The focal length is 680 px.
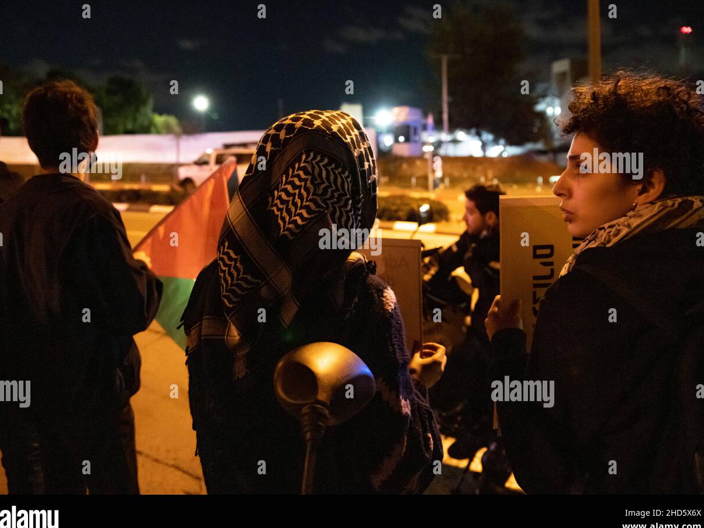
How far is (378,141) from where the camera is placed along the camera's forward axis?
45951 mm

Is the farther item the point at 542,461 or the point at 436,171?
the point at 436,171

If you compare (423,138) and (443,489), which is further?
(423,138)

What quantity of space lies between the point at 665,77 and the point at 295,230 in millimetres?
1057

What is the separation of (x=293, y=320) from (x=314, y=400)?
0.33 metres

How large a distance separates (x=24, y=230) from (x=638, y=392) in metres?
2.06

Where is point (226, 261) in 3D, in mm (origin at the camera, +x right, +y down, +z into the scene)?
(-281, -7, 1514)

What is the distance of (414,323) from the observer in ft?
8.64

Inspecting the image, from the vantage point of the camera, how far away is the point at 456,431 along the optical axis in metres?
4.42

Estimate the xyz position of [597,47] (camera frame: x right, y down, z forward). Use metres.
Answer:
(2.75, -2.43, 7.60)

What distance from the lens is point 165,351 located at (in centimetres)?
646

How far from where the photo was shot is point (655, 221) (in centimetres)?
151

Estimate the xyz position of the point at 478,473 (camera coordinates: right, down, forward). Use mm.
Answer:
(757, 1257, 4062)

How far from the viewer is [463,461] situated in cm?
428

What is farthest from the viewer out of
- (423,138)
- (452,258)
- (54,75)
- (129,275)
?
(423,138)

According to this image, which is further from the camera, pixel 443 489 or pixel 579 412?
pixel 443 489

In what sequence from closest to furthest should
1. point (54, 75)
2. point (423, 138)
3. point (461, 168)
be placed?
point (54, 75), point (461, 168), point (423, 138)

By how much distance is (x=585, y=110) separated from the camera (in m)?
1.68

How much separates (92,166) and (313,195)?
1586 millimetres

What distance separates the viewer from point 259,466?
5.33ft

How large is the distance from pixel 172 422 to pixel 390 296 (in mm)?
3640

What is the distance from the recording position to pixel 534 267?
2.38m
